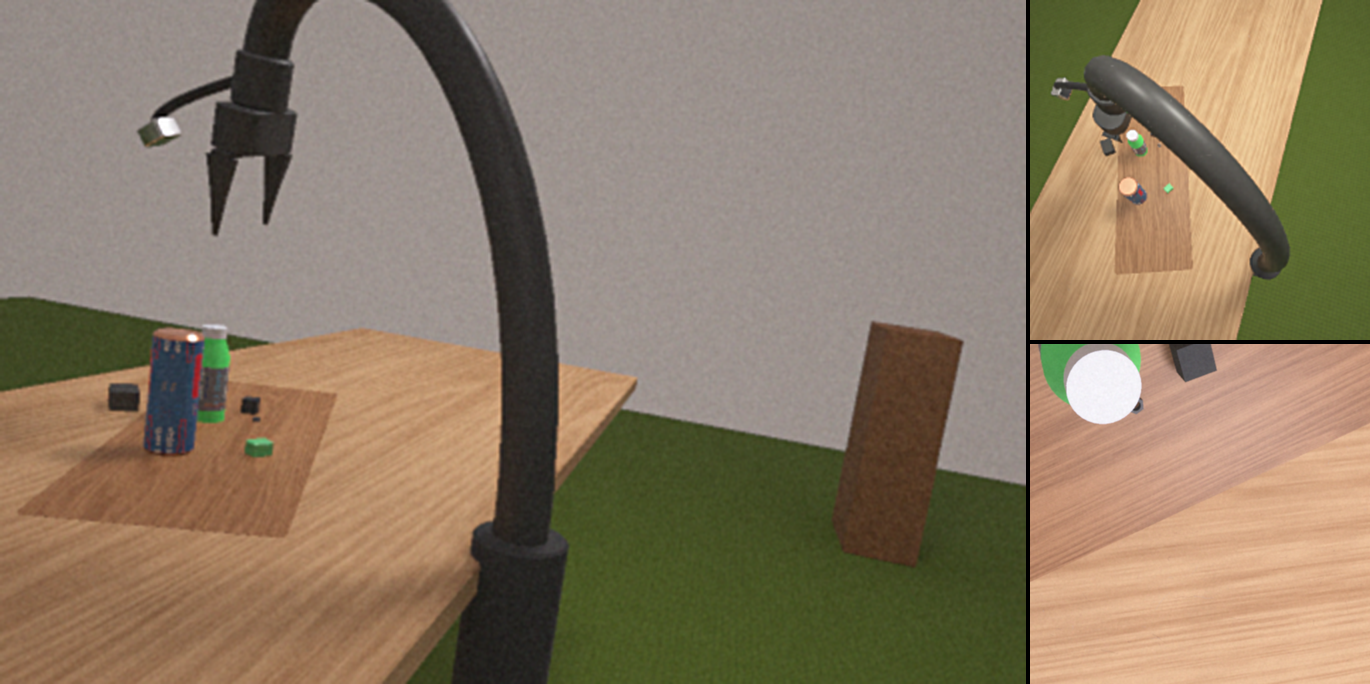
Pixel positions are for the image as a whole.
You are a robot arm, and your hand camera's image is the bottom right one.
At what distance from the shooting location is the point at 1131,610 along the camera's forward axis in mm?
444

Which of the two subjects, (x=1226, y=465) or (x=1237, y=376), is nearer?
(x=1237, y=376)

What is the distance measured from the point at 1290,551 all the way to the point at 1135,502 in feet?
0.451

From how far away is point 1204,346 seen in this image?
332mm

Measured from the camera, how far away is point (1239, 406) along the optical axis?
38.1cm

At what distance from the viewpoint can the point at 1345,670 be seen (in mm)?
556

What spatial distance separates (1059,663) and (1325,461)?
25.9 cm

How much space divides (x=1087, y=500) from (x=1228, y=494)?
0.101 m

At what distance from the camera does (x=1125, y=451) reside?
373mm

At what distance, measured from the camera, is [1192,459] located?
391 millimetres

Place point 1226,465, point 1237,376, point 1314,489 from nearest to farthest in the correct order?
1. point 1237,376
2. point 1226,465
3. point 1314,489

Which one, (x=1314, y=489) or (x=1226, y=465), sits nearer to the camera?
(x=1226, y=465)

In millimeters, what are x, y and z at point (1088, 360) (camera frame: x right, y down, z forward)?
(-43, -59, 216)

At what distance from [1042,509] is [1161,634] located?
0.507ft

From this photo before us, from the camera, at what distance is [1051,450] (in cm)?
35.7

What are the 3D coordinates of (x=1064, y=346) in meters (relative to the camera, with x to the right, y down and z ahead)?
(-0.056, -0.070, 0.233)

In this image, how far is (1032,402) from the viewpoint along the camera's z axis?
338mm
